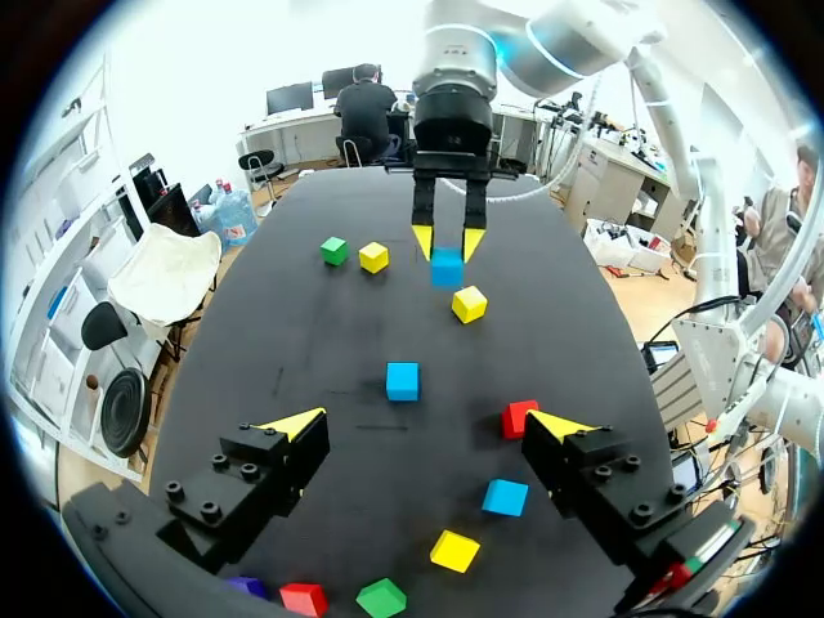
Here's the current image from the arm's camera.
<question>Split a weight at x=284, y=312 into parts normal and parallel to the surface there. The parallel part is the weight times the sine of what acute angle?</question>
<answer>approximately 0°</answer>
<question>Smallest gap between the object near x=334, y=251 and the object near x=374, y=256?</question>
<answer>approximately 3.0 centimetres</answer>
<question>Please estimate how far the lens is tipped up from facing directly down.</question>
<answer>approximately 40°</answer>
